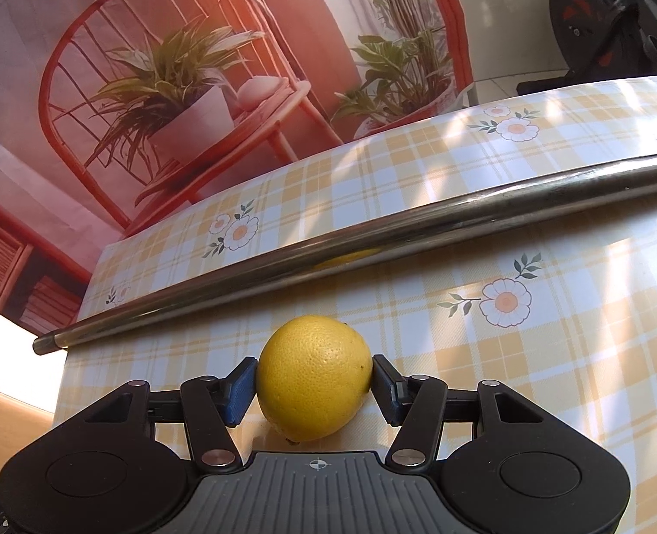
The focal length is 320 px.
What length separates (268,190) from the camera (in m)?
0.312

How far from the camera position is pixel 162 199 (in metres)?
0.496

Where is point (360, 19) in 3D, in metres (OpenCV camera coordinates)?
(0.068, -0.486, 0.493)

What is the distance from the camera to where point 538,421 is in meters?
0.062

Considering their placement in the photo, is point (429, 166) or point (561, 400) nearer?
point (561, 400)

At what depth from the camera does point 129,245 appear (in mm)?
402

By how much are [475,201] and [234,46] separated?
46.0 cm

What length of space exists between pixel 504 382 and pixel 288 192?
0.236 meters

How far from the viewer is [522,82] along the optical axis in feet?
2.910

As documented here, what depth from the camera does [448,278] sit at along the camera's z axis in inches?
7.22

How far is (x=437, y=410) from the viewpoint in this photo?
0.074 meters

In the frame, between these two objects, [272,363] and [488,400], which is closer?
[488,400]

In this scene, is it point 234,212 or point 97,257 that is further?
point 97,257

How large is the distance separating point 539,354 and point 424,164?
168 millimetres

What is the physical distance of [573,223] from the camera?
16.3 centimetres

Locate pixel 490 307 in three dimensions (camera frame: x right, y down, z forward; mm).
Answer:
(90, 21, 163)

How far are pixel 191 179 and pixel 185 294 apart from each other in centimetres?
34.4
